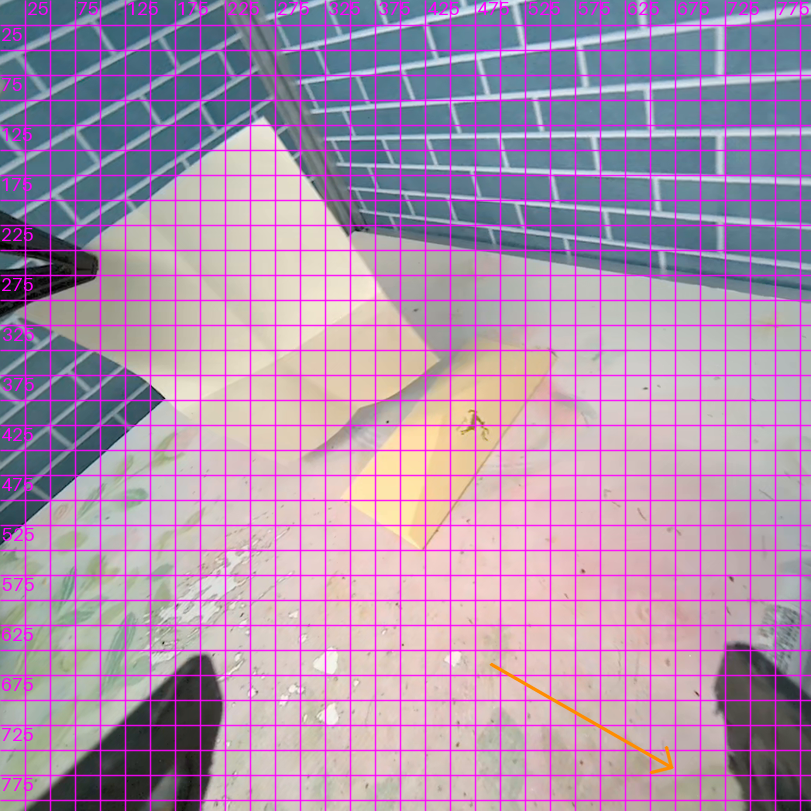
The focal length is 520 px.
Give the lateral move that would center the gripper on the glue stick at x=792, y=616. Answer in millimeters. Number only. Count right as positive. +188
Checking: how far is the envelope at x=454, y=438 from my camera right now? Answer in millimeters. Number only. 502
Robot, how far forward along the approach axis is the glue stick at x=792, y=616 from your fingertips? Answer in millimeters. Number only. 143
